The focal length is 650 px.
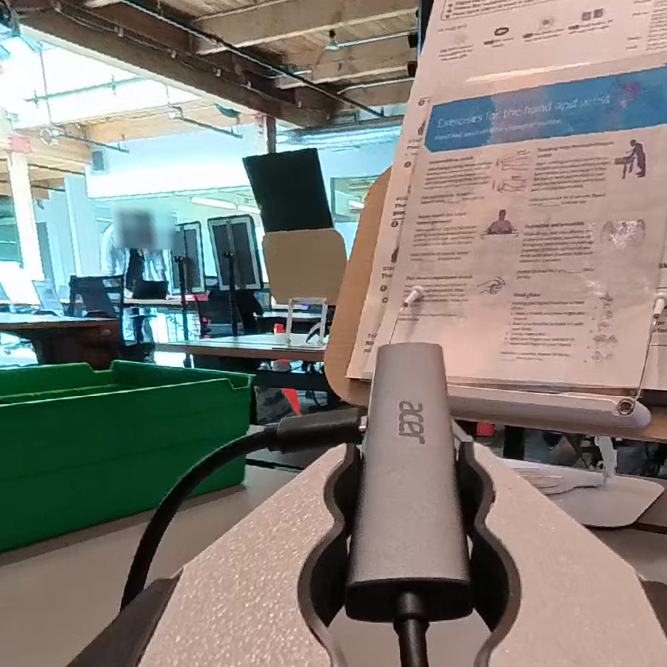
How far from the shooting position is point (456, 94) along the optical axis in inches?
25.60

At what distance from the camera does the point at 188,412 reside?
22.21 inches

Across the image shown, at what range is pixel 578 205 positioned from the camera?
536 mm

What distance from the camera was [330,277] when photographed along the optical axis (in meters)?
2.25

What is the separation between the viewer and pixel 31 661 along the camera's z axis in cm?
30.7

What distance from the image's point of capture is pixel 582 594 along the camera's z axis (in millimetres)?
81

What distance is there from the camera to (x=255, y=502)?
0.57 metres

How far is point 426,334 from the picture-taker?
0.55m
